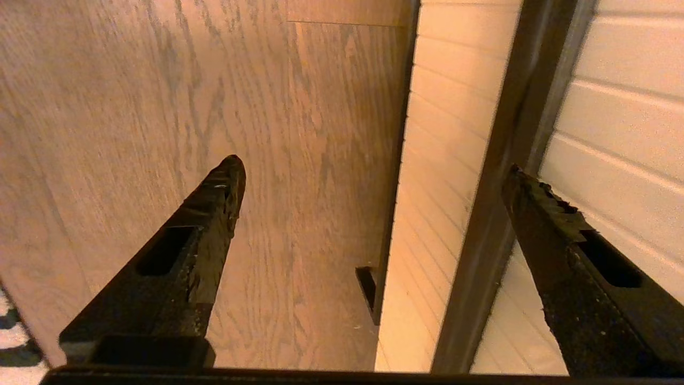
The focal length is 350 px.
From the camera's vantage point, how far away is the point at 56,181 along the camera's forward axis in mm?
367

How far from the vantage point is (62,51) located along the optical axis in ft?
1.05

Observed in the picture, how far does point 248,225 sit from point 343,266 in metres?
0.16

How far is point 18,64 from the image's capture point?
0.32 m

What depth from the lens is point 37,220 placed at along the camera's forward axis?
379mm

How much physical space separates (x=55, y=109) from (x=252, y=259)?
0.27m

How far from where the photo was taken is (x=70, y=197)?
37.9 centimetres

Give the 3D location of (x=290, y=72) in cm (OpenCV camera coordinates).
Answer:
(-5.9, -13.7, 38.9)

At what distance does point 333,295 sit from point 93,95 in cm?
40.0

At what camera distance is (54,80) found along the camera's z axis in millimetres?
328

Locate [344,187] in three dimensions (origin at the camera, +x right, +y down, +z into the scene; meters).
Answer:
(0.002, -0.008, 0.465)

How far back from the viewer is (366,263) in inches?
20.70

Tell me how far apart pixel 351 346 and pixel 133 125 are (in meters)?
0.48

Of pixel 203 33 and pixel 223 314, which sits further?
pixel 223 314

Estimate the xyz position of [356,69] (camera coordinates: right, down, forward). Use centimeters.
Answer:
(1.5, -14.6, 40.6)

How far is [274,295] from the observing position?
1.680 ft

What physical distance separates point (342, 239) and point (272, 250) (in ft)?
0.33

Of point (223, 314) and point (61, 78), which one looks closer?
point (61, 78)

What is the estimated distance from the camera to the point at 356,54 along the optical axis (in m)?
0.40

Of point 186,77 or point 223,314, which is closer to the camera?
point 186,77

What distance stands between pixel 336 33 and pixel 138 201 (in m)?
0.30
